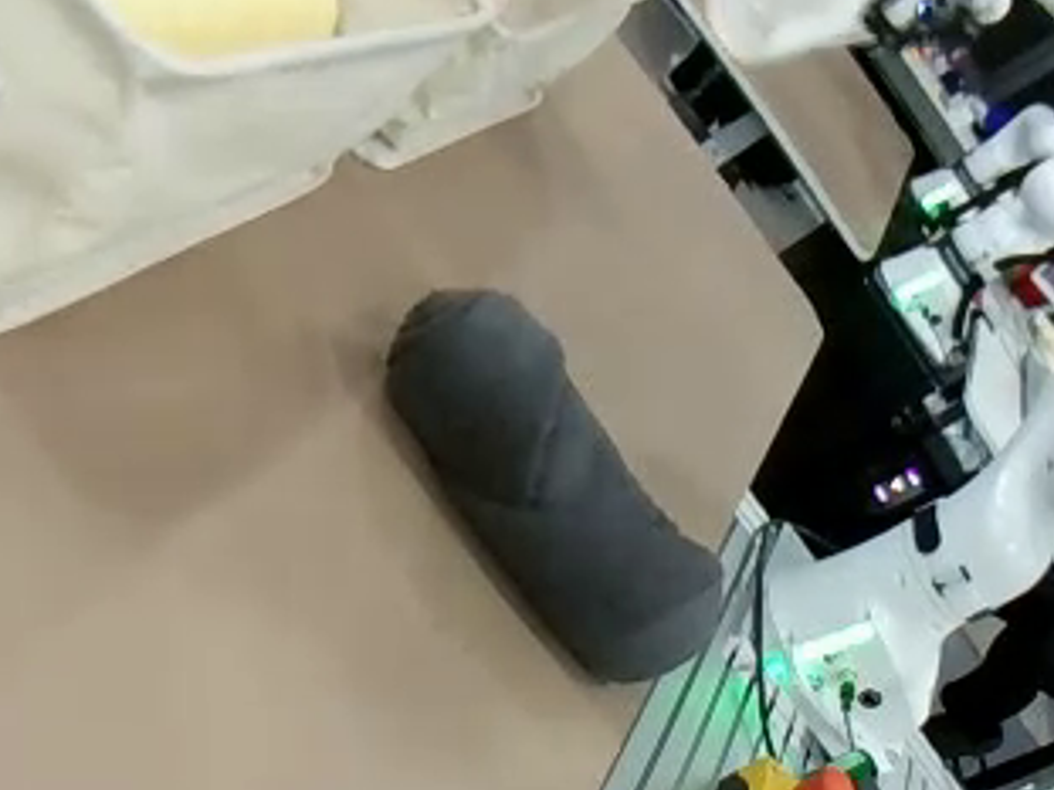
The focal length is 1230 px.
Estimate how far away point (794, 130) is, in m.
1.918
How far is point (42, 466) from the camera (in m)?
0.392
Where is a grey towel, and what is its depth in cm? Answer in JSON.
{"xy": [557, 479], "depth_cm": 55.7}
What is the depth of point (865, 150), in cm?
225.4
